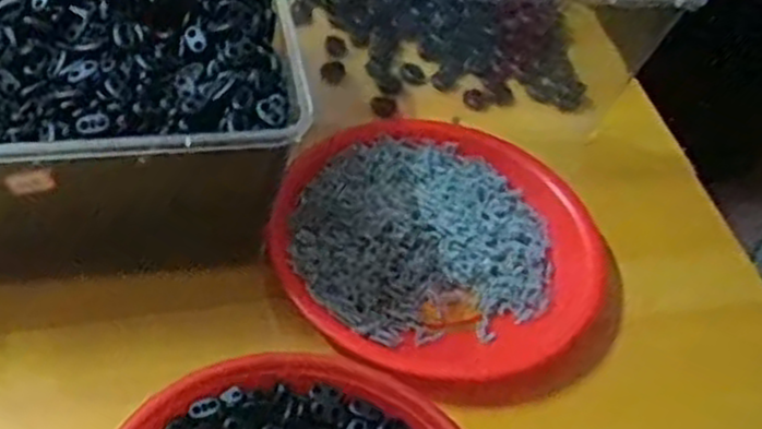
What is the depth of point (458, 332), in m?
0.585
